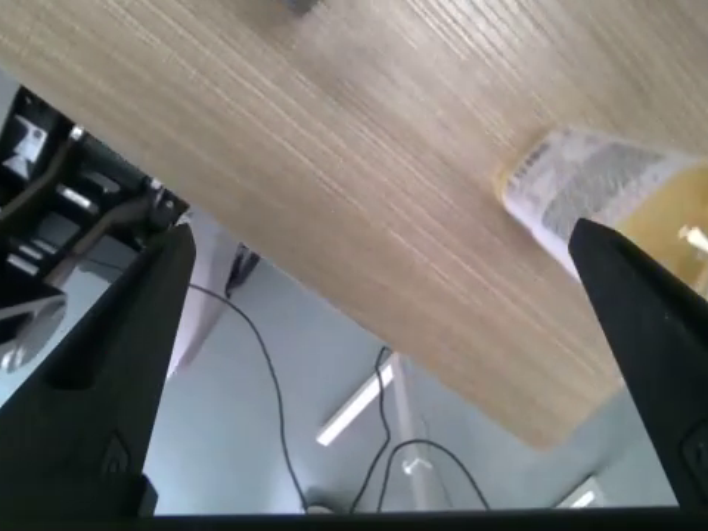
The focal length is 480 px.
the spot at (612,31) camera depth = 24 centimetres
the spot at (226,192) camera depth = 27 centimetres
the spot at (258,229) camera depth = 27 centimetres
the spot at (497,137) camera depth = 26 centimetres
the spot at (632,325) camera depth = 10 centimetres
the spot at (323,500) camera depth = 143 centimetres
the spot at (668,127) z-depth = 26 centimetres
